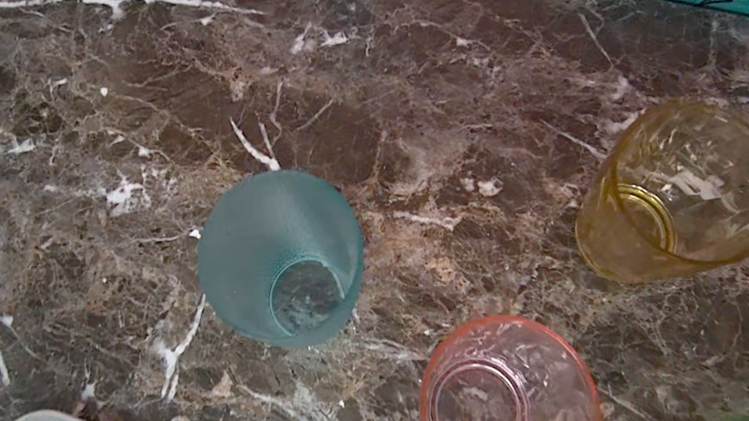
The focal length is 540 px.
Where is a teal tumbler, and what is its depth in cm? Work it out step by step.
Location: (278, 255)
Edge pixels: (264, 342), (298, 171)
Size in the image = √((298 − 264)² + (342 − 171)²) = 174 px
Physical size ≈ 7.9 cm
Distance from the camera = focal length × physical size / size in the image = 540 × 7.9 / 174 = 24.5 cm
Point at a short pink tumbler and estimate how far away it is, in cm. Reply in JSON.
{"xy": [509, 398], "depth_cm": 34.1}
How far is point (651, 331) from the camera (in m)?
0.35
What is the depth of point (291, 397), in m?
0.35
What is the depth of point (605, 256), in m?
0.33
